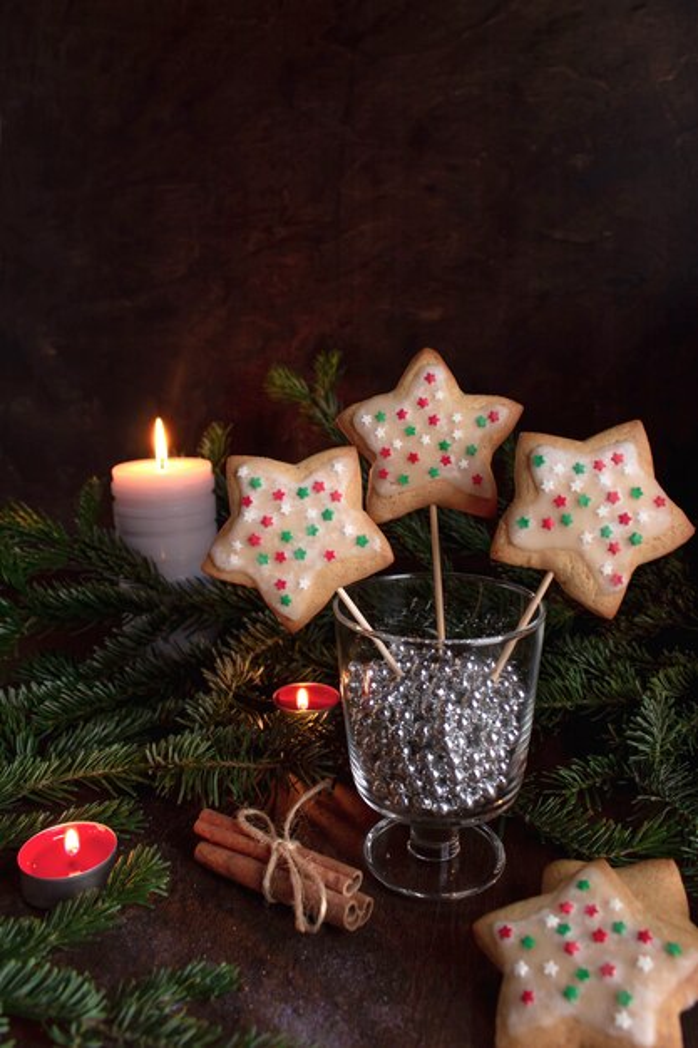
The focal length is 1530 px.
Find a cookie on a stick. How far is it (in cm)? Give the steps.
Pixel: (431, 447)
Edges: (424, 350), (441, 638)
Span in pixels = sqrt((441 - 424)^2 + (638 - 350)^2) = 289 px
Actual span: about 11.8 cm
Distance = focal length * actual span / span in pixels = 1530 * 11.8 / 289 = 62.5 cm
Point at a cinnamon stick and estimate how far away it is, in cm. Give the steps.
Pixel: (282, 884)
Edges: (195, 851), (367, 918)
Span in pixels = sqrt((367 - 195)^2 + (918 - 851)^2) = 185 px
Actual span: about 7.1 cm
Distance = focal length * actual span / span in pixels = 1530 * 7.1 / 185 = 58.7 cm
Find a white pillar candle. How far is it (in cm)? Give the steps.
Pixel: (166, 509)
Edges: (158, 419), (188, 576)
Span in pixels = sqrt((188 - 158)^2 + (576 - 419)^2) = 160 px
Actual span: about 8.1 cm
Distance = focal length * actual span / span in pixels = 1530 * 8.1 / 160 = 77.5 cm
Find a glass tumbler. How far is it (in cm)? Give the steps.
Pixel: (437, 724)
Edges: (437, 898), (444, 576)
Span in pixels = sqrt((444 - 437)^2 + (898 - 576)^2) = 322 px
Actual span: about 12.5 cm
Distance = focal length * actual span / span in pixels = 1530 * 12.5 / 322 = 59.4 cm
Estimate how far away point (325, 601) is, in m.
0.61
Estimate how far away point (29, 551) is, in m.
0.71
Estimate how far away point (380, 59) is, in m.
0.83
